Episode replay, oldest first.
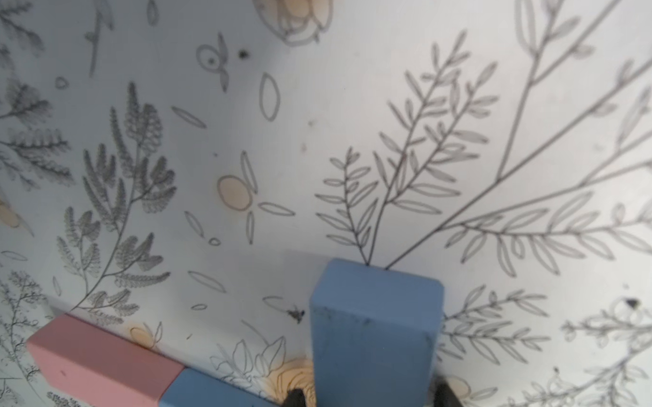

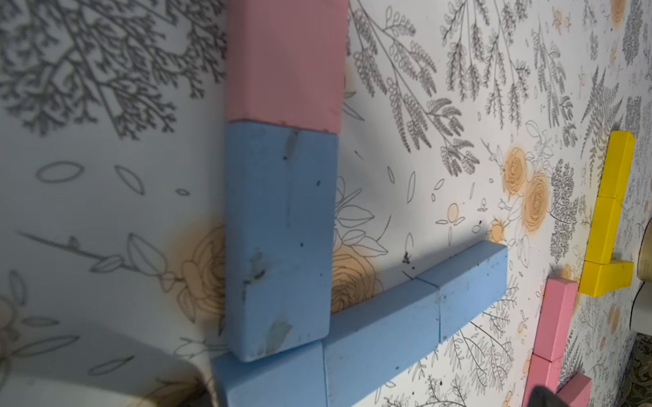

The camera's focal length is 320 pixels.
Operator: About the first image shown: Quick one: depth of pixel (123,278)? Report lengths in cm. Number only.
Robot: 12.0
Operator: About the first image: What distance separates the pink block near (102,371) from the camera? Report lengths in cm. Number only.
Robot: 12.9
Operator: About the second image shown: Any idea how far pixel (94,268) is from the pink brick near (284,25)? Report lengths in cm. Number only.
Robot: 7.0
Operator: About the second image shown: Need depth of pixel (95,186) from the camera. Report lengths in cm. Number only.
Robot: 8.0
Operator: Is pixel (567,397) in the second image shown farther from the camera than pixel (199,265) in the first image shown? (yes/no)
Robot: yes
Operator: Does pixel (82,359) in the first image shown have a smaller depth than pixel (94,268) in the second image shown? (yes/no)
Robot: no
